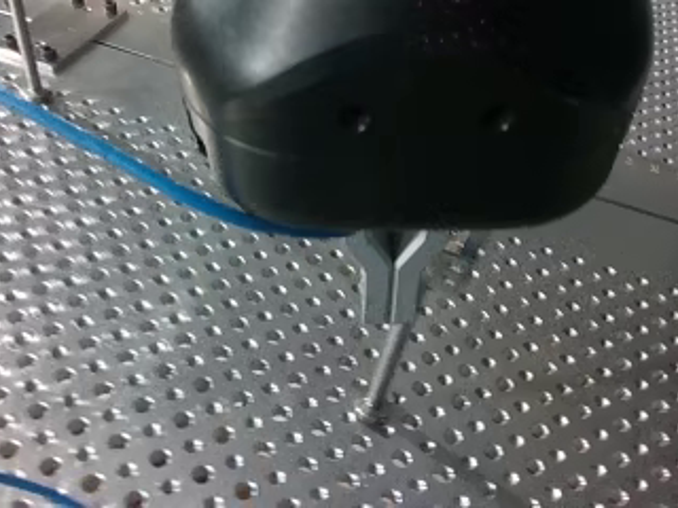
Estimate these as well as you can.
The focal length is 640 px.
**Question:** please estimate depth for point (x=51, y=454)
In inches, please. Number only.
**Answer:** 10.8

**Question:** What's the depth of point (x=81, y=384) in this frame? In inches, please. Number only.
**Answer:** 11.8

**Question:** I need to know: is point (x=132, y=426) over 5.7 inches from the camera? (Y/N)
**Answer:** Y

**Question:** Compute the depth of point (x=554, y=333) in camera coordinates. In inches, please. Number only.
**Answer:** 14.3

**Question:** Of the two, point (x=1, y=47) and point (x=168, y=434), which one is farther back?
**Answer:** point (x=1, y=47)

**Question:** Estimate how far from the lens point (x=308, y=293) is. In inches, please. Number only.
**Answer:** 14.0

